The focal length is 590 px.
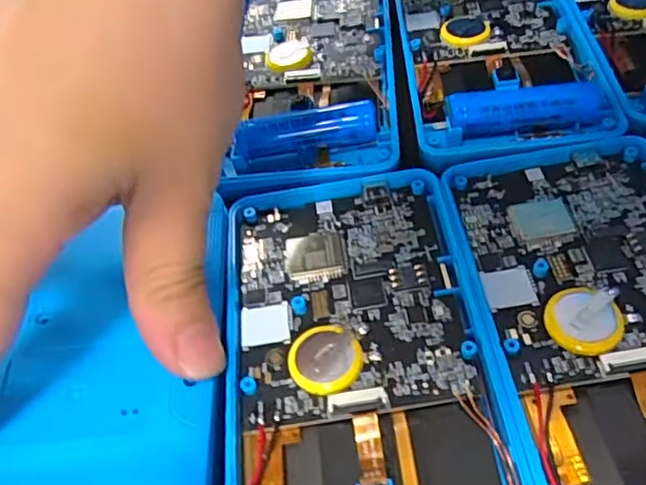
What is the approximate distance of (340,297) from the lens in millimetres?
175

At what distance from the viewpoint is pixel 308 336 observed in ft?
0.536

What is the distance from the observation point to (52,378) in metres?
0.159

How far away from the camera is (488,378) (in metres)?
0.150

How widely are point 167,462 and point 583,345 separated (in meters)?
0.109

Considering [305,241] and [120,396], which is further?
[305,241]

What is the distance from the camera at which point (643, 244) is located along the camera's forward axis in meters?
0.169

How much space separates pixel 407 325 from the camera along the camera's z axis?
0.165 m

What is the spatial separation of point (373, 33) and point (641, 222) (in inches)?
5.53

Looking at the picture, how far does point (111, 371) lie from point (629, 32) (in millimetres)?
228

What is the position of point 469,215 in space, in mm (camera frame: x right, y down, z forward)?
(47, -8, 187)

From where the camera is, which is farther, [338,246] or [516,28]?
[516,28]

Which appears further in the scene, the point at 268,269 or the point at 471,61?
the point at 471,61

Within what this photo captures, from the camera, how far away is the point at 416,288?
0.172 meters

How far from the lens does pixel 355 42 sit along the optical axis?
0.843 ft

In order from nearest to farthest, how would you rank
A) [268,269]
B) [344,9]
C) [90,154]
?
[90,154], [268,269], [344,9]

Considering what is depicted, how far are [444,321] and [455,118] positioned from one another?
7.9 centimetres

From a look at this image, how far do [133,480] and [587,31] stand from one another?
22.9 centimetres

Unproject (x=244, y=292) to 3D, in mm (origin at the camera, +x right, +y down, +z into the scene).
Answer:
(-23, 15, 180)

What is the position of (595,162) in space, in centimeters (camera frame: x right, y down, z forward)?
(8.9, -2.6, 19.0)

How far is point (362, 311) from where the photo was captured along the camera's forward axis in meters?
0.170

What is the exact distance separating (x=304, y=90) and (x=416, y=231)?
9.0 cm

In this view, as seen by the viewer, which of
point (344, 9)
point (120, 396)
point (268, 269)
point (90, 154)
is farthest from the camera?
point (344, 9)
